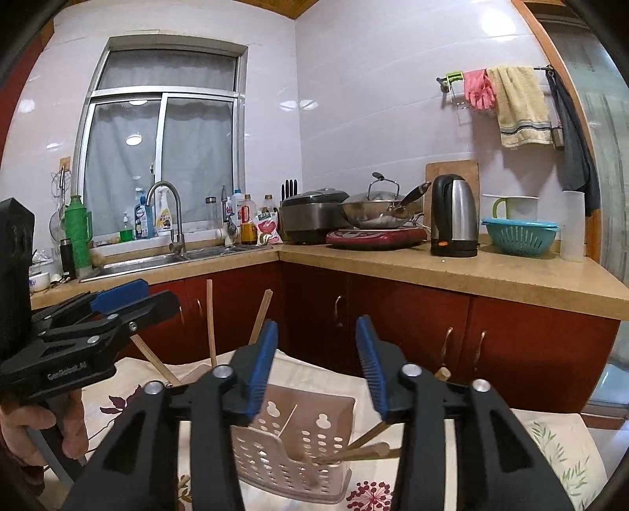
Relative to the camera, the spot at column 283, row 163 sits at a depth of 1.57 m.
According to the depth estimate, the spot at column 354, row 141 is 1.25 m from the camera.
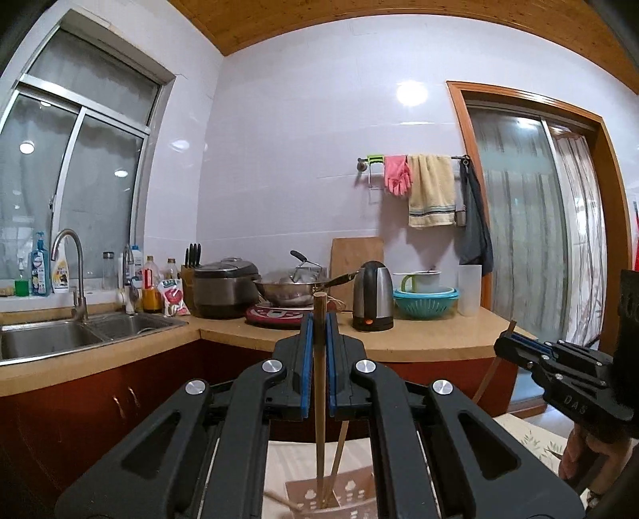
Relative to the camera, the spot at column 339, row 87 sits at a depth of 1.28 m.
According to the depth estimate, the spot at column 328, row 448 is 0.45 m from the camera.
